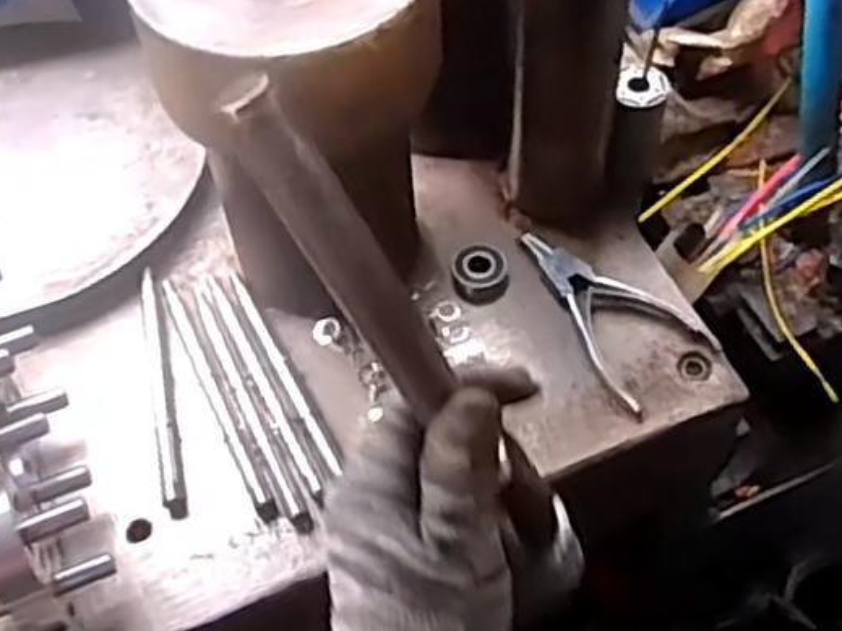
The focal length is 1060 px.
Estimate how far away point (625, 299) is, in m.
0.621
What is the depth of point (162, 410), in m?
0.604
